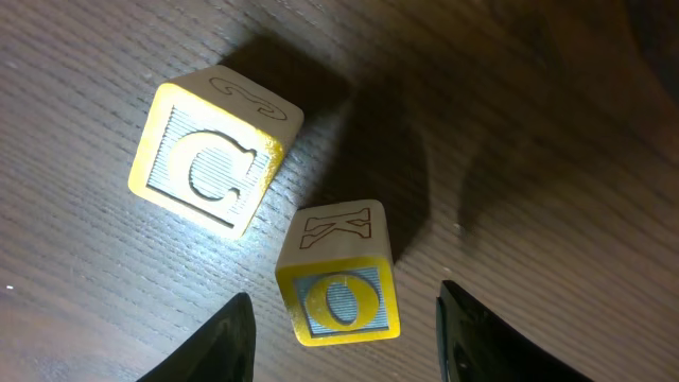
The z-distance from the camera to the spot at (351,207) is 4.3in.
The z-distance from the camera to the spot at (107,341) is 5.9in.
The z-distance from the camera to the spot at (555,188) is 4.2in.
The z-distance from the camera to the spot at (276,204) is 4.5in.
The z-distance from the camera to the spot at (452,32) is 3.5in.
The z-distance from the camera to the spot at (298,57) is 3.7in.
